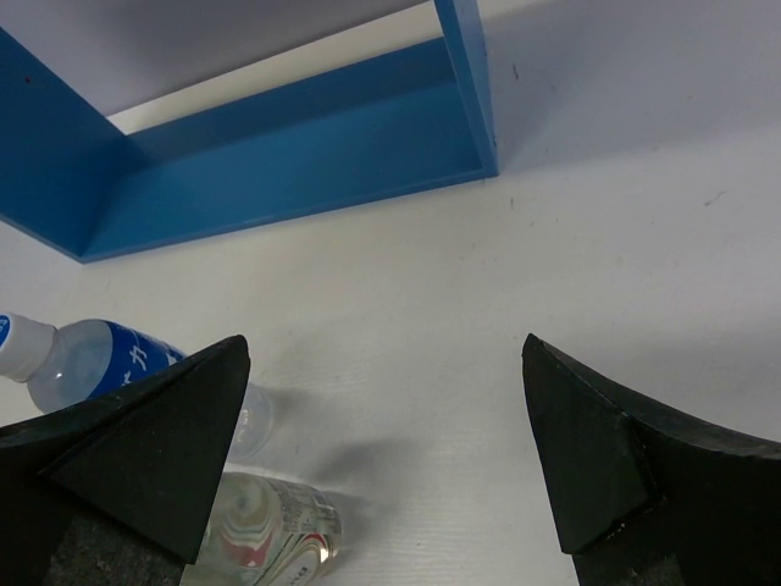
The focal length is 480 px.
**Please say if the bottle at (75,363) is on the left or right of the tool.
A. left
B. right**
A

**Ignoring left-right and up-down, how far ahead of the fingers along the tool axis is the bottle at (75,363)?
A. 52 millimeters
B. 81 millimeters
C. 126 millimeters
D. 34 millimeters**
A

